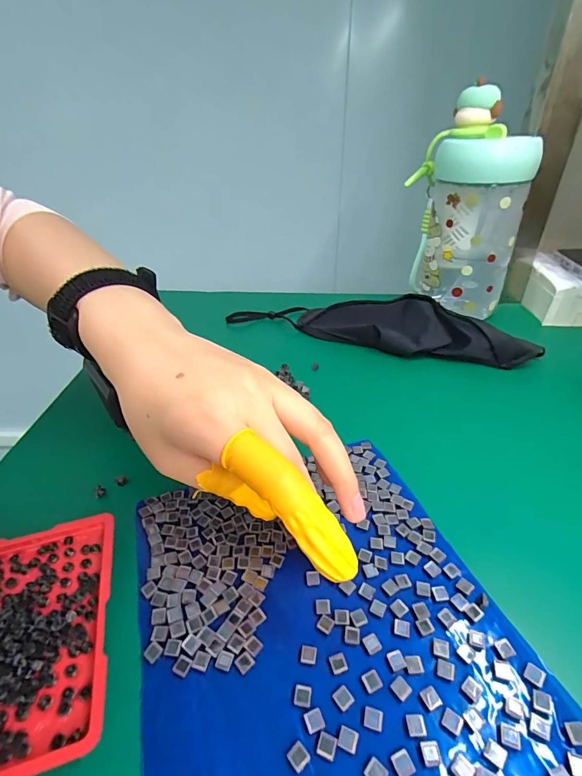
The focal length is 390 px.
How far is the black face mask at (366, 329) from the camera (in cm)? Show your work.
Edge pixels: (225, 317), (544, 353)
Actual span ≈ 30.7 cm
Apparent span = √((544 − 225)² + (353 − 317)²) = 321 px
Depth = focal length × actual span ÷ apparent span = 390 × 30.7 ÷ 321 = 37.3 cm
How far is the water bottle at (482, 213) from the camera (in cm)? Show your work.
Edge pixels: (497, 85), (433, 298)
Actual span ≈ 22.1 cm
Apparent span = √((497 − 433)² + (298 − 85)²) = 222 px
Depth = focal length × actual span ÷ apparent span = 390 × 22.1 ÷ 222 = 38.8 cm
